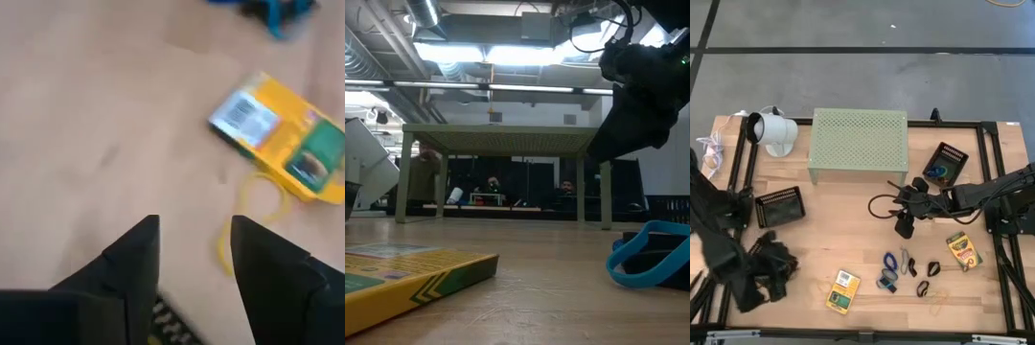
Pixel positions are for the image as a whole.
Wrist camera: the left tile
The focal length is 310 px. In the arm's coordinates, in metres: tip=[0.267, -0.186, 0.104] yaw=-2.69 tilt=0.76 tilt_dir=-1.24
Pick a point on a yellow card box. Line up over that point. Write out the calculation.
Yellow card box: at (292, 153)
Spot straight below the gripper: (162, 267)
Offset right in the picture ≈ 0.100 m
Offset up in the picture ≈ 0.086 m
Picture right, in the arm's axes = (cos(yaw), sin(yaw)) = (cos(-2.69), sin(-2.69)) = (-0.900, -0.436)
Picture up, in the arm's axes = (-sin(yaw), cos(yaw)) = (0.436, -0.900)
Move = offset right · picture right + offset up · picture up = 0.100 · (-0.900, -0.436) + 0.086 · (0.436, -0.900) = (-0.053, -0.121) m
New position = tip + move = (0.267, -0.186) + (-0.053, -0.121) = (0.214, -0.307) m
Distance to move = √((-0.053)² + (-0.121)²) = 0.132 m
Lined up before moving (within 0.02 m)? 0.132 ≥ 0.02, so no
